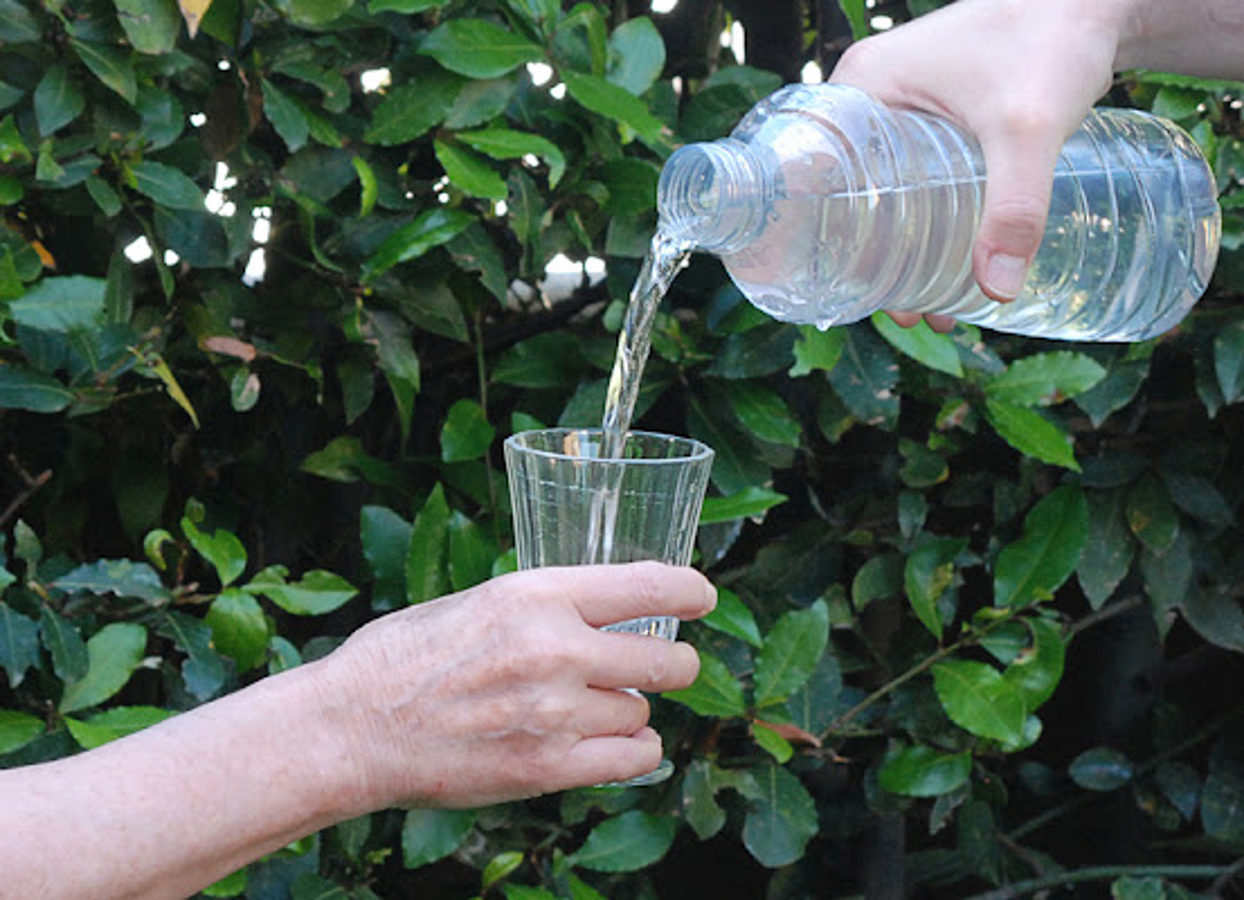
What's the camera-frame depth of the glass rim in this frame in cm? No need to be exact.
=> Around 81 cm.
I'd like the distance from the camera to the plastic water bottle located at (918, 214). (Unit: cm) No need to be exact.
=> Estimated at 91 cm.
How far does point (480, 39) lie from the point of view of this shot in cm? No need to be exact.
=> It's 101 cm away.
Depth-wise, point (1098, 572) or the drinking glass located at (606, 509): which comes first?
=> That would be the drinking glass located at (606, 509).
